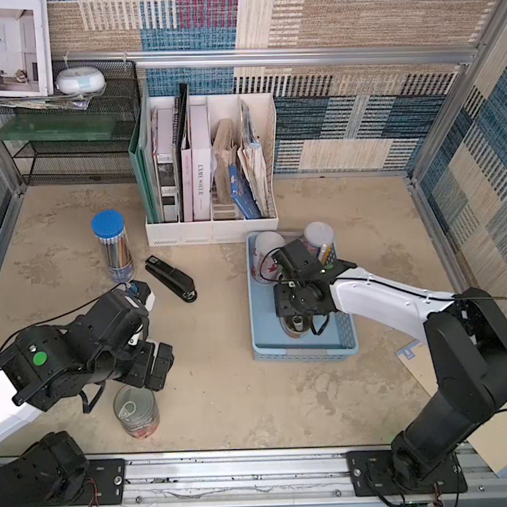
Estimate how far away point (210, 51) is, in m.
0.98
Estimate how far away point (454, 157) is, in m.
1.09
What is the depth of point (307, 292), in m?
0.69
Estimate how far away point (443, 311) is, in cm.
50.5
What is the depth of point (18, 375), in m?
0.47
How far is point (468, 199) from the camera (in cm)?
104.7
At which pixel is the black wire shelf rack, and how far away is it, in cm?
(77, 139), 94.2 cm
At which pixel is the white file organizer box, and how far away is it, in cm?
(212, 162), 95.7 cm
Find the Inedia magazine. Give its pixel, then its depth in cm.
(1, 43), 79.8 cm
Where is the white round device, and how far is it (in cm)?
(75, 80), 87.4 cm
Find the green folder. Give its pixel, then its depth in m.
(142, 147), 0.849 m
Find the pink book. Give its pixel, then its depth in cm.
(197, 191), 101.3 cm
